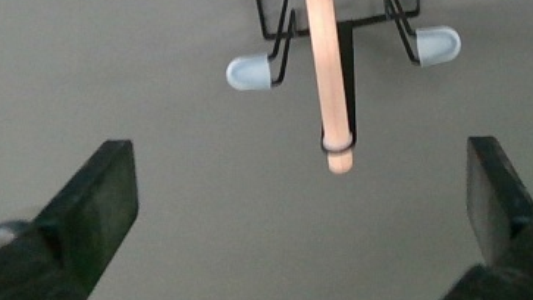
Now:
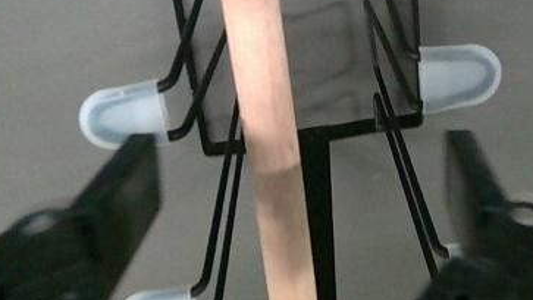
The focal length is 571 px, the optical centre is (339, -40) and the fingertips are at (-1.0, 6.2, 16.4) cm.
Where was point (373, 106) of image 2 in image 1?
[384, 2]
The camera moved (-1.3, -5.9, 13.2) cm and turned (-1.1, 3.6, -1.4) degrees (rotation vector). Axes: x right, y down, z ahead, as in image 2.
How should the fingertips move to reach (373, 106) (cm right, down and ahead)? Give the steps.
Same point in image 1: (384, 2)
Lens distortion: small
With the camera's turn undone = (384, 2) rotated by (1.1, -3.6, 1.4) degrees = (347, -8)
Shift in y = -8 - 106 = -114 px
Pixels from centre = -8 - (-40) = 32 px
Depth = (focal length * move down - pixels from centre * move ahead) / shift = (571 * (-5.9) - 32 * 13.2) / (-114) = (-3368.9 - 422.4) / (-114) = -3791.3 / (-114) = 33.3 cm
Right of the camera = (x - centre x) * depth / focal length = (373 - 339) * 33.3 / 571 = 2.0 cm
Down from the camera = (y - centre y) * depth / focal length = (106 - (-40)) * 33.3 / 571 = 8.5 cm
From the fingertips = (right, down, depth) - fingertips = (2.0, 8.5, 33.3) - (-1.0, 6.2, 16.4) = (3.0, 2.3, 16.9) cm
Between the fingers? no
